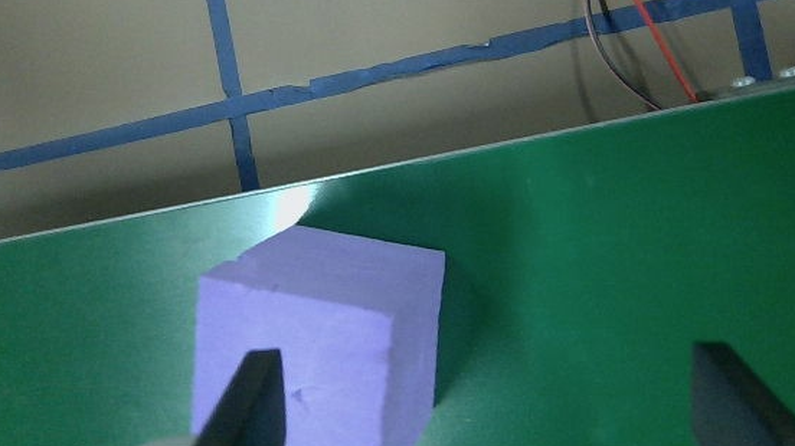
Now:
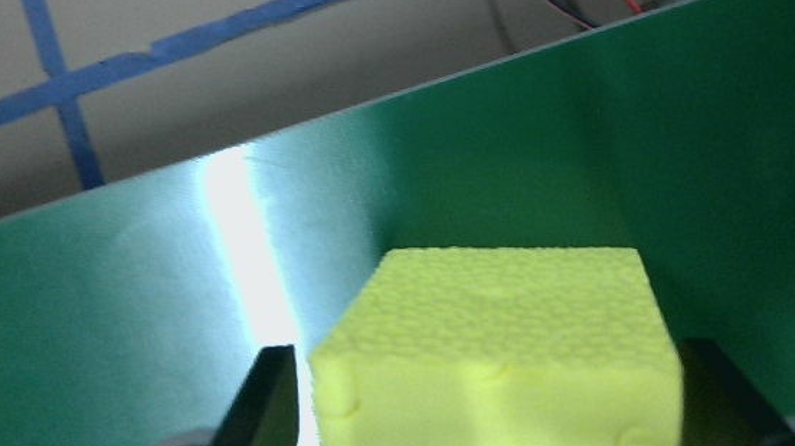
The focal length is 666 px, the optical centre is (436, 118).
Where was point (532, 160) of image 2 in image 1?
[604, 201]
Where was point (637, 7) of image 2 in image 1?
[693, 96]
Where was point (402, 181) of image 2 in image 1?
[508, 206]
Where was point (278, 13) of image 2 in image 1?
[411, 69]
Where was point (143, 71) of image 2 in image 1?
[300, 101]
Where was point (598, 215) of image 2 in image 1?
[648, 246]
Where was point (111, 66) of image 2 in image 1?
[276, 95]
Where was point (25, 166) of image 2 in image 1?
[198, 163]
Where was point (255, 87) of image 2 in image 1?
[386, 122]
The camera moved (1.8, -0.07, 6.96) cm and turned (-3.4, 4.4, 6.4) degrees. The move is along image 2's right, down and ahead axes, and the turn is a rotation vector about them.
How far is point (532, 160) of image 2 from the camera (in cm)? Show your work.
In image 1: (604, 201)
Lens distortion: small
Without the rotation = (604, 201) rotated by (3.4, -4.4, -6.4) degrees = (556, 144)
Parallax in x = 556 − 532 = 24 px
Pixels from centre = 556 − 436 = 120 px
Depth = (focal length × move right − pixels from centre × move ahead) / parallax = (666 × 1.8 − 120 × 6.96) / 24 = (1198.8 − 835.2) / 24 = 363.6 / 24 = 15.2 cm
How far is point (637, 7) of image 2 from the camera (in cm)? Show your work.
In image 1: (693, 96)
Lens distortion: small
Without the rotation = (693, 96) rotated by (3.4, -4.4, -6.4) degrees = (631, 32)
Parallax in y = 32 − 7 = 25 px
Pixels from centre = 32 − 118 = -86 px
Depth = (focal length × move down − pixels from centre × move ahead) / parallax = (666 × (-0.07) − (-86) × 6.96) / 25 = (-46.62 − (-598.56)) / 25 = 551.94 / 25 = 22.1 cm
